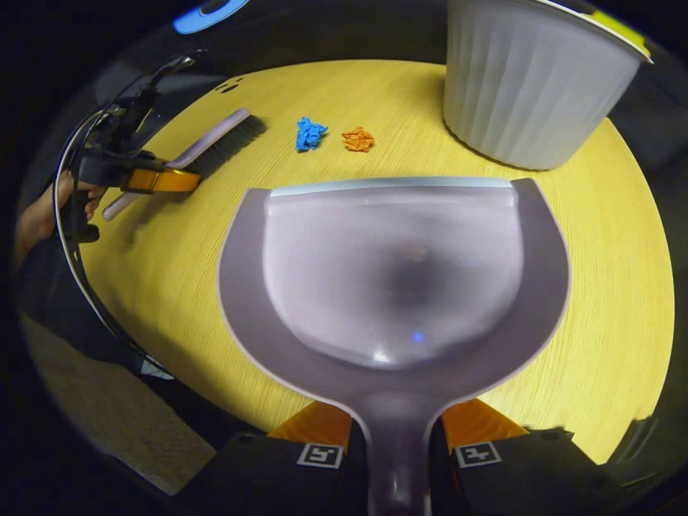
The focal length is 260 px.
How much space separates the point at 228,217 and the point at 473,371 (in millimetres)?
300

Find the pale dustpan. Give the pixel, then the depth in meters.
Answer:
(394,278), 0.167 meters

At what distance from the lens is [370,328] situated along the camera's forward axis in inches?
6.26

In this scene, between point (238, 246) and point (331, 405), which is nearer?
point (331, 405)

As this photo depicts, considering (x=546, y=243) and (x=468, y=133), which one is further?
(x=468, y=133)

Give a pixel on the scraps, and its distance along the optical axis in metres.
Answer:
[311,133], 0.287 metres

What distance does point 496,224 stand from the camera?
15.5cm

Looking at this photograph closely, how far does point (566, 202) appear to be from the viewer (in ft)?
0.668

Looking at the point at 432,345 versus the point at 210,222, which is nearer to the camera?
the point at 432,345

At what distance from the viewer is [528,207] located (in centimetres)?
14.3

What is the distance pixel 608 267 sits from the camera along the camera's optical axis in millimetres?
162

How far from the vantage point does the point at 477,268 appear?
6.00 inches

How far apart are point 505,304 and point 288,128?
1.244 ft

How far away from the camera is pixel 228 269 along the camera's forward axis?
0.157 meters

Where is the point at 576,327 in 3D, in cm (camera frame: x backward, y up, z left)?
(-15.4, -7.2, -20.9)

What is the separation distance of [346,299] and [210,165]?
31.8 centimetres

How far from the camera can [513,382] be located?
15.4 cm

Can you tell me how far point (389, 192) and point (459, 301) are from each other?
9.8cm

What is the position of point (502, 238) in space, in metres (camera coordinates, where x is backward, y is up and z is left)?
(-0.152, 0.017, -0.108)

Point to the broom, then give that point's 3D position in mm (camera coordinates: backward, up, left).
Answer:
(209, 148), at (-305, 178, 204)
